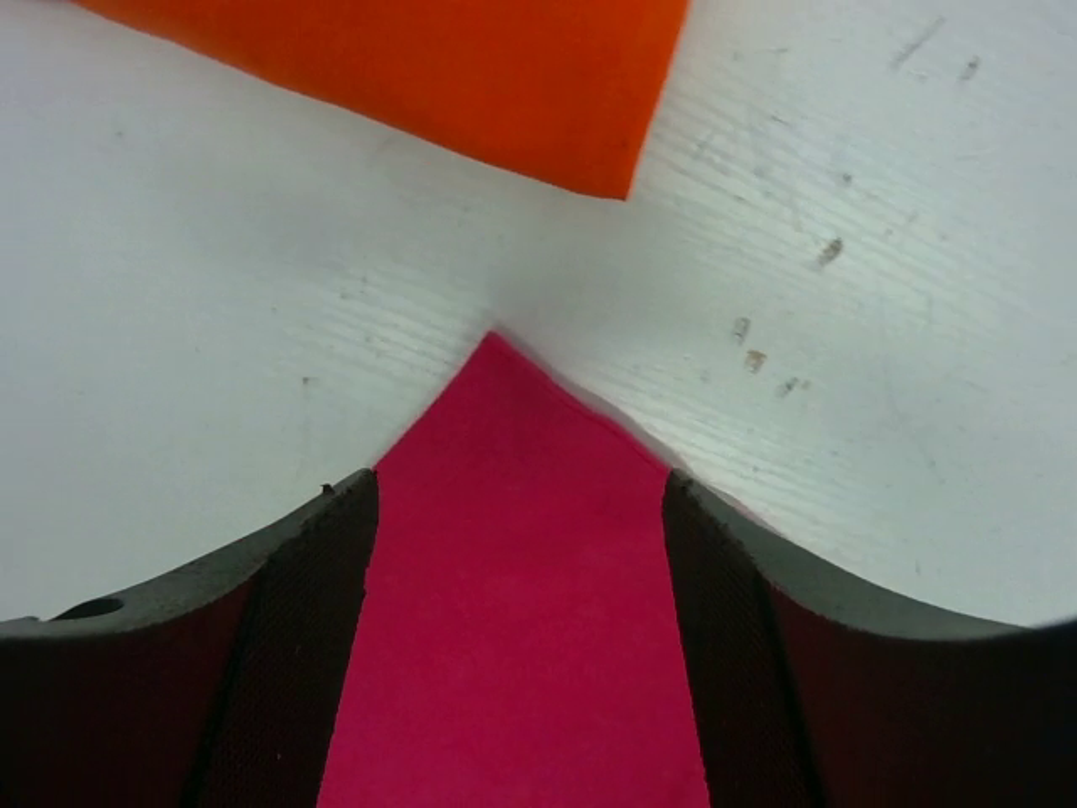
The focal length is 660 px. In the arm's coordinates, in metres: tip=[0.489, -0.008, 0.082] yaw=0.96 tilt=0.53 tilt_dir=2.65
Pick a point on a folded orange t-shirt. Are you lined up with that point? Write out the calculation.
Folded orange t-shirt: at (423, 69)
Going straight down, the gripper lands at: (534, 419)
Offset right in the picture: about -0.025 m
Offset up in the picture: about 0.096 m
Picture right, in the arm's axes = (cos(yaw), sin(yaw)) = (cos(0.96), sin(0.96)) = (0.574, 0.819)
Picture up, in the arm's axes = (-sin(yaw), cos(yaw)) = (-0.819, 0.574)
Move = offset right * picture right + offset up * picture up = -0.025 * (0.574, 0.819) + 0.096 * (-0.819, 0.574) = (-0.093, 0.035) m
New position = tip + move = (0.489, -0.008) + (-0.093, 0.035) = (0.396, 0.027) m
Length of the move = sqrt((-0.093)^2 + 0.035^2) = 0.099 m
Lined up (within 0.02 m)? 0.099 >= 0.02, so no
